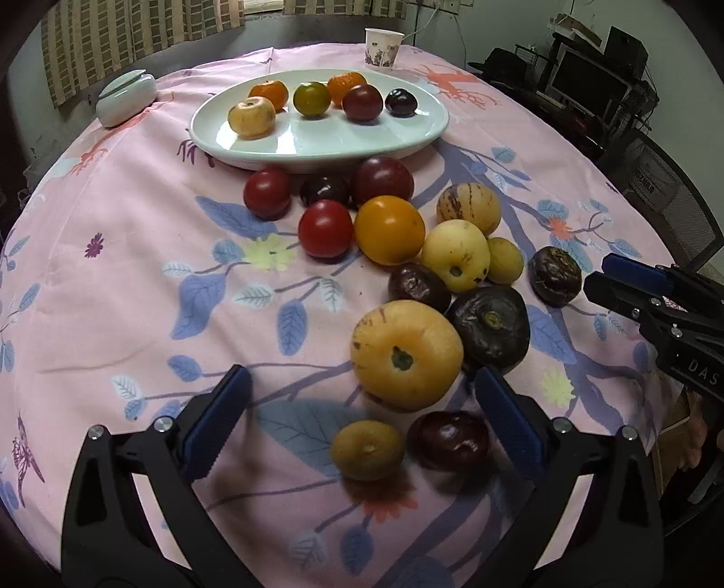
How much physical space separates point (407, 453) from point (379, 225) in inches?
4.20

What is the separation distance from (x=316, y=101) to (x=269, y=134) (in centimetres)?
5.7

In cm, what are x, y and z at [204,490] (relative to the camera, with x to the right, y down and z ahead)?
(-6.7, 8.7, 8.0)

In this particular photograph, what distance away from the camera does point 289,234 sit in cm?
16.4

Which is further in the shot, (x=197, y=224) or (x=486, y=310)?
(x=197, y=224)

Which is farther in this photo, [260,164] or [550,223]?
[550,223]

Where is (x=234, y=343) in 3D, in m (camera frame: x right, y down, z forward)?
(-0.061, 0.027, 0.123)

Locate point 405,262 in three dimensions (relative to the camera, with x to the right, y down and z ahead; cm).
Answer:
(2.2, -1.3, 14.2)

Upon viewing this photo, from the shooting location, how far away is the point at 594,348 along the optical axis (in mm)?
133

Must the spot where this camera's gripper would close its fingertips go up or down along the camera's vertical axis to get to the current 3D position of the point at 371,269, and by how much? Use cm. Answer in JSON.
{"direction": "up", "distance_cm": 4.5}

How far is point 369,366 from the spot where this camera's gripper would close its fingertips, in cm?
2.9

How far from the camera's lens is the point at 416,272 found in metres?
0.131

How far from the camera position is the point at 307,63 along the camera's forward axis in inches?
15.94

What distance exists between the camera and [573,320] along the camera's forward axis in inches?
5.73

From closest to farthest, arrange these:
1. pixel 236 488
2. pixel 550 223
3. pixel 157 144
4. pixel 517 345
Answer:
pixel 236 488
pixel 517 345
pixel 550 223
pixel 157 144

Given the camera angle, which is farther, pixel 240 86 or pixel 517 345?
pixel 240 86

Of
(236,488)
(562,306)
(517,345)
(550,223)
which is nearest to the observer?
(236,488)

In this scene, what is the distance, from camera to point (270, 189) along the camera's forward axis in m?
0.158

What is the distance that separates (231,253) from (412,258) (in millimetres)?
104

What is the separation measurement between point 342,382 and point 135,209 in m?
0.220

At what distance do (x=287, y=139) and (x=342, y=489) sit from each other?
258 millimetres

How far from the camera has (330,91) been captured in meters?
0.243

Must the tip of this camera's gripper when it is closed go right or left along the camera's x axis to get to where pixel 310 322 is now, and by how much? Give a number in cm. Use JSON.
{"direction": "left", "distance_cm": 2.4}

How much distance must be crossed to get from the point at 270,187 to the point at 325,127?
0.123 metres

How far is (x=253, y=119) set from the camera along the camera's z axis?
0.201 m

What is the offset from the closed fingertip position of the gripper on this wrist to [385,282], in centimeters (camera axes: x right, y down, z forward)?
(1.3, -3.8, 2.0)

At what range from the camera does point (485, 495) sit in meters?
0.086
